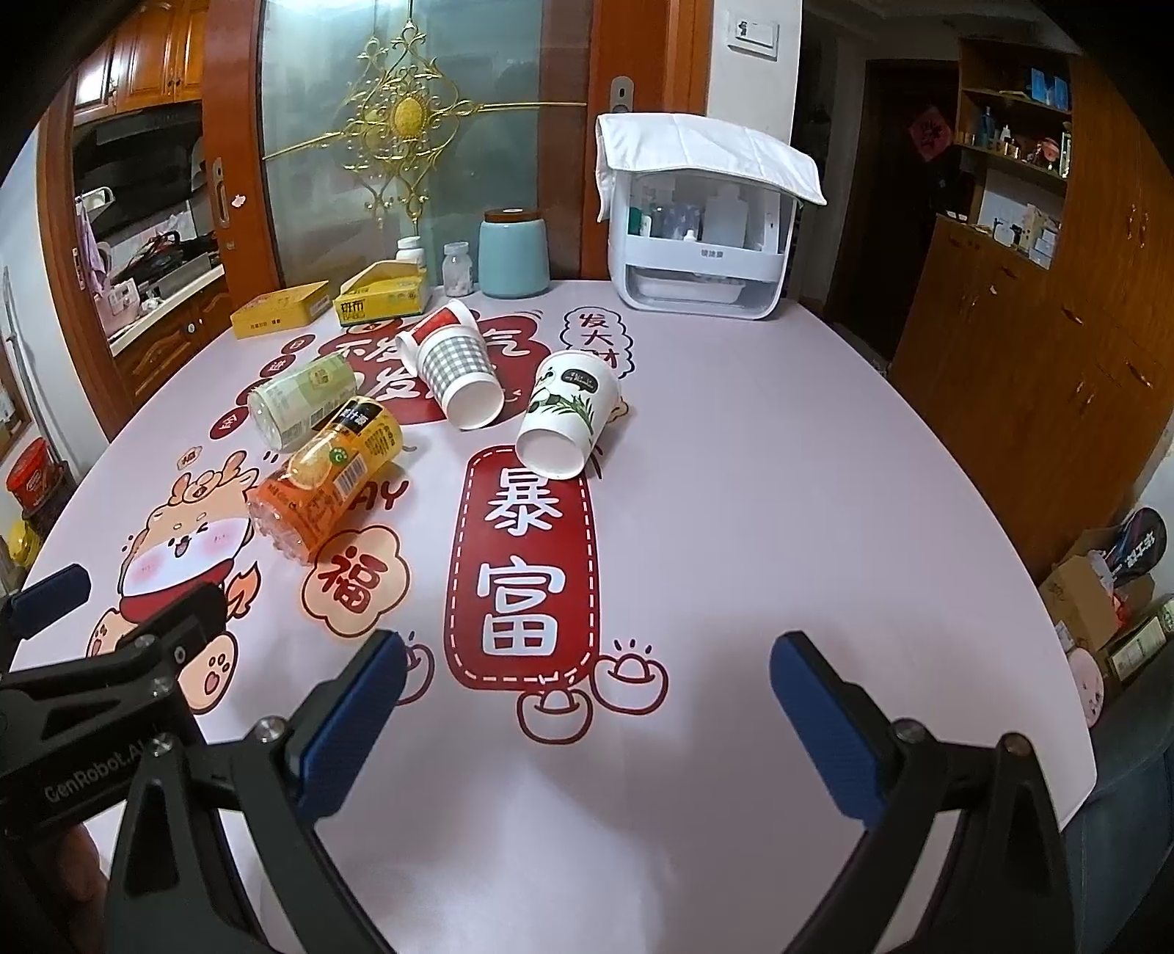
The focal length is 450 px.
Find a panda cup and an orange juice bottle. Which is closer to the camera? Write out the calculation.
Panda cup: at (563, 418), depth: about 31.1 cm
Orange juice bottle: at (330, 470), depth: about 27.0 cm
Comparison: 27.0 < 31.1
Closer: orange juice bottle
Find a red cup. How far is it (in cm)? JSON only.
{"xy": [439, 330], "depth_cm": 38.0}
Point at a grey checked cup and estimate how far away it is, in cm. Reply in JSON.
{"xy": [459, 378], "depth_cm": 35.1}
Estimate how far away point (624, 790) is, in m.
0.190
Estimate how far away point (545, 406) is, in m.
0.317
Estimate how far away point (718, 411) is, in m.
0.427
